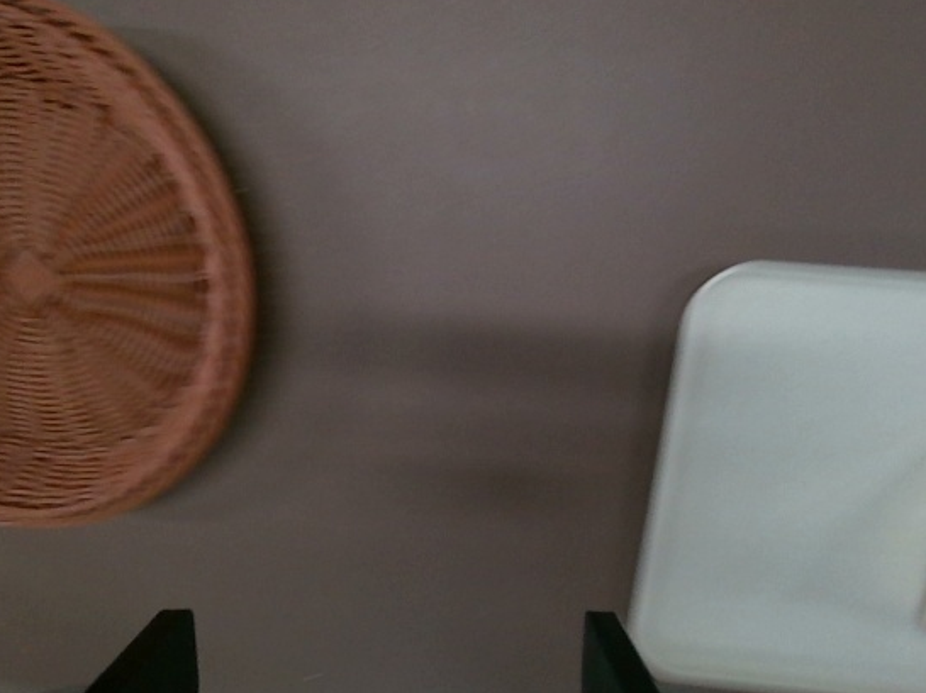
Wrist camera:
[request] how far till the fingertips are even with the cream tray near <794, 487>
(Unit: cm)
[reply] About 21.9 cm.
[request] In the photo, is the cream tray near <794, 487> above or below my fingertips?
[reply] Above.
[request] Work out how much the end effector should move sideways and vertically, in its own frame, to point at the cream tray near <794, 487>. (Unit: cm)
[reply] Right by 22.0 cm, down by 3.0 cm.
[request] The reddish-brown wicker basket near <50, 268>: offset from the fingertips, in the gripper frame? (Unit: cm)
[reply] Left by 22.3 cm, up by 9.8 cm, forward by 25.0 cm.
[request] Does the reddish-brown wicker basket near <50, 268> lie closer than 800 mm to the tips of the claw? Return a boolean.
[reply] True
